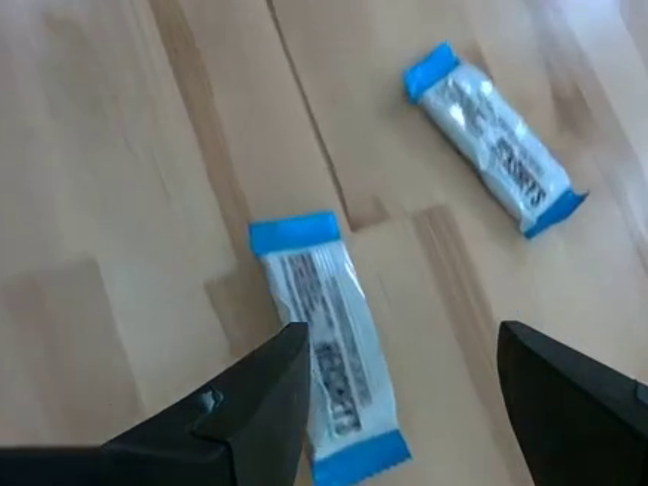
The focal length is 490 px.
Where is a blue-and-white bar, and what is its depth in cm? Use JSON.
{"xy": [331, 355], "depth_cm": 16.5}
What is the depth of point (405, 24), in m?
0.211
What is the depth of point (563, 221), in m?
0.213
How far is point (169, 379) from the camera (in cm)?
16.1
